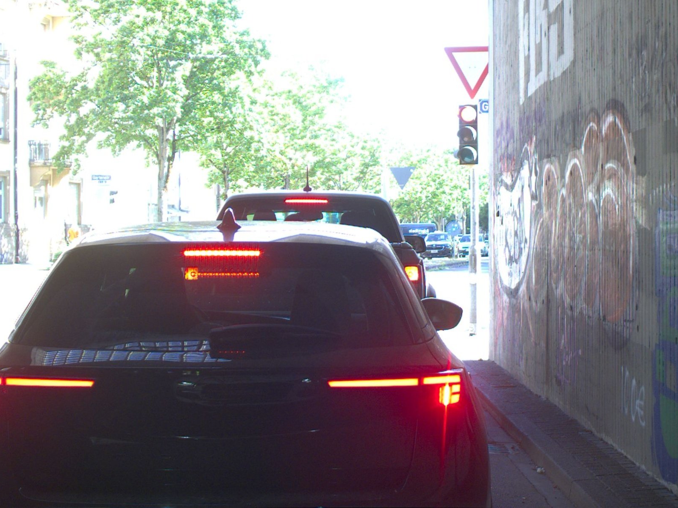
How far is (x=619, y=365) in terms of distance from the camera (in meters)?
9.43

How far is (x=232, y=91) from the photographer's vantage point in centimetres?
5695

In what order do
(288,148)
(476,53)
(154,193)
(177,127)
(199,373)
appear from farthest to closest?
1. (154,193)
2. (288,148)
3. (177,127)
4. (476,53)
5. (199,373)

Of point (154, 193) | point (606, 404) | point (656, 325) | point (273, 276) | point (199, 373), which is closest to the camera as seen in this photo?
point (199, 373)

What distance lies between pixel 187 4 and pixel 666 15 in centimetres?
4739

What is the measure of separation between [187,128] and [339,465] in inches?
2202

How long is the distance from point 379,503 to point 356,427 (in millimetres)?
244

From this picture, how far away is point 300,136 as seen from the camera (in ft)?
250

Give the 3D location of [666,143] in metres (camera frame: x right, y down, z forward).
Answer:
(1.81, -0.61, 8.01)

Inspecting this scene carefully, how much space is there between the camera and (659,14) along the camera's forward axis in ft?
27.0

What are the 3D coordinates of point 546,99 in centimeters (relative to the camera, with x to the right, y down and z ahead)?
(181, -134, 1269)

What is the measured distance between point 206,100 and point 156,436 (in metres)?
53.1

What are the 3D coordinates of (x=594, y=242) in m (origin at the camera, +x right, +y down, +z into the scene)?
(1.83, -0.08, 10.34)

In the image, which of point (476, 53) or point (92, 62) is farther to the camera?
point (92, 62)

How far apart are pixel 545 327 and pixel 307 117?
178 feet

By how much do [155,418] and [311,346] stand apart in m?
0.52

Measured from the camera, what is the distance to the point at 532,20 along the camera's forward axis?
44.2 ft

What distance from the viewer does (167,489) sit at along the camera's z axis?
439 centimetres

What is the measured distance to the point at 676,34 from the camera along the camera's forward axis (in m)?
7.86

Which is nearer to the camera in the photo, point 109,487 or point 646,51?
point 109,487

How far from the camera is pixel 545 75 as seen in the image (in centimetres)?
1273

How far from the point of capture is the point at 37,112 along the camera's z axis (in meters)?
61.3

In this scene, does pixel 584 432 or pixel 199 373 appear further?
pixel 584 432
